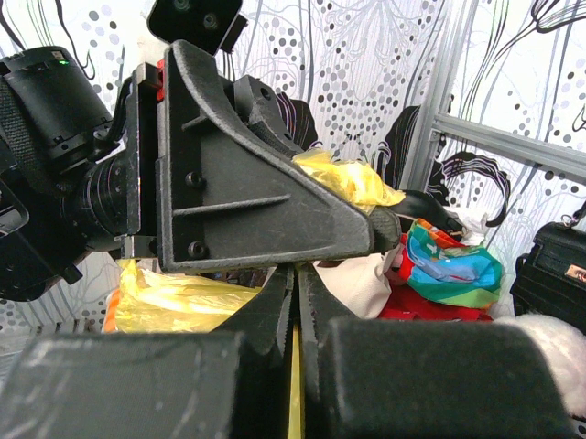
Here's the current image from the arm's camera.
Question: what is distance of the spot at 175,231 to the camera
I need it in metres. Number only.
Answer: 0.140

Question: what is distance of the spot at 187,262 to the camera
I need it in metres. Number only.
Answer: 0.140

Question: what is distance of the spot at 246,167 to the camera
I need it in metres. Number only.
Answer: 0.135

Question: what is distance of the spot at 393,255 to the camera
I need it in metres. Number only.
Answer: 0.648

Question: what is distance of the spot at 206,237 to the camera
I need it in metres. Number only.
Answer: 0.145

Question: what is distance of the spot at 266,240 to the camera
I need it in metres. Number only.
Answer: 0.130

